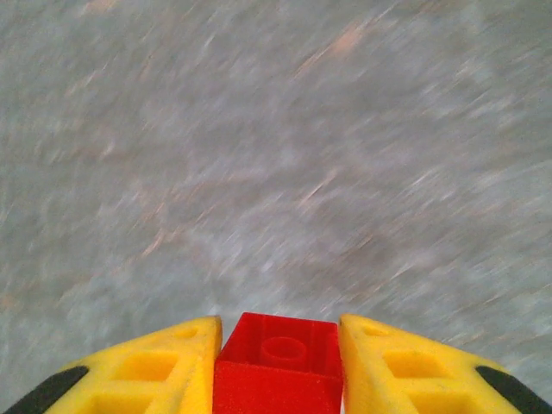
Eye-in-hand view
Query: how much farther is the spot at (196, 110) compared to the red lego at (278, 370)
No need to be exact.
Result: 12 centimeters.
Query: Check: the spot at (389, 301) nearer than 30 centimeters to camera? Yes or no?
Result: Yes.
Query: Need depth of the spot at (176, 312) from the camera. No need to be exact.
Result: 19 centimeters.
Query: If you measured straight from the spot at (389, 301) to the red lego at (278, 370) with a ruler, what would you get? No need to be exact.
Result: 10 centimeters.
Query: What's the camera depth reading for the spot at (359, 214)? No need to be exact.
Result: 17 centimeters.
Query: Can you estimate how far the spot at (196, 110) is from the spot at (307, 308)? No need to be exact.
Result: 13 centimeters.
